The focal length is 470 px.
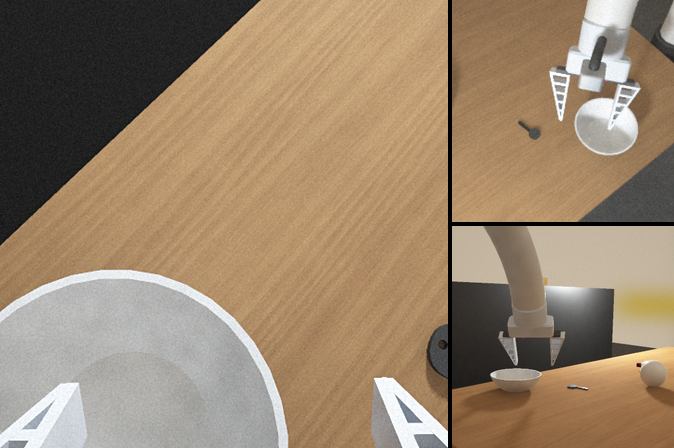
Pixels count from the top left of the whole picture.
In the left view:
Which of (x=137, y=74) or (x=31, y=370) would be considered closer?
(x=31, y=370)

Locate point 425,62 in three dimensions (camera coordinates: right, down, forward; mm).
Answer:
(98, -79, 223)

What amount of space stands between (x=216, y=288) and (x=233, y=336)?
40mm

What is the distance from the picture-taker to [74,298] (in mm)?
175

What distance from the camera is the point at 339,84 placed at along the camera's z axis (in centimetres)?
22.3

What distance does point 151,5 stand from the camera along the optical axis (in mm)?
692

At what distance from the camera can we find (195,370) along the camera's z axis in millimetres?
186

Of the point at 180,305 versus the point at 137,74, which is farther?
the point at 137,74

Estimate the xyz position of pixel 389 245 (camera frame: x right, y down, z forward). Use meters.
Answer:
(0.073, 0.009, 0.202)

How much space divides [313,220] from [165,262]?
0.067m

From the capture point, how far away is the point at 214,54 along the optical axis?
9.08 inches

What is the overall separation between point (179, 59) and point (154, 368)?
750 mm

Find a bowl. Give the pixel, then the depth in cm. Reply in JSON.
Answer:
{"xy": [123, 366], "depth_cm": 19.1}

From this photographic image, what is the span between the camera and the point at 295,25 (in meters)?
0.233

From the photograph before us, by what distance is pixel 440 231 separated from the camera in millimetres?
202

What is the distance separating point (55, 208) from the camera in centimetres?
21.4

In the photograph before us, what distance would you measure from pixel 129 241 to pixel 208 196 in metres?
0.040
